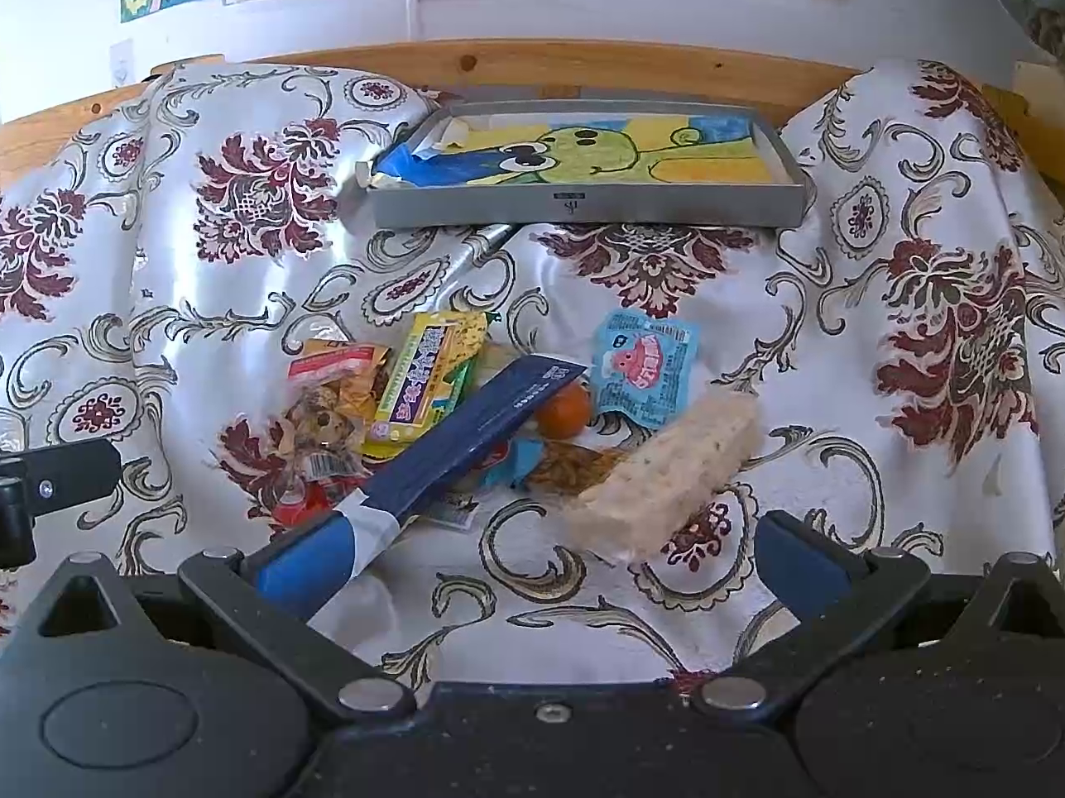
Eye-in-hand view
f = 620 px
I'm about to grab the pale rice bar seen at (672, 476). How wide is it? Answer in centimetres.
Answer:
4.1 centimetres
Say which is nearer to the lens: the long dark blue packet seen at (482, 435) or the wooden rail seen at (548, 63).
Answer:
The long dark blue packet
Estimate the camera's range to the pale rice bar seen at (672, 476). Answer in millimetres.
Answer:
261 millimetres
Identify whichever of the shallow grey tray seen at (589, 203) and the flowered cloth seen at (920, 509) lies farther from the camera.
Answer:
The shallow grey tray
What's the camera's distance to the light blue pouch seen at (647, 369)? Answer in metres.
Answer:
0.381 metres
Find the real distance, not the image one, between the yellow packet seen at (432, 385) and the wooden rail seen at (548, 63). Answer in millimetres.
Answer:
461 millimetres
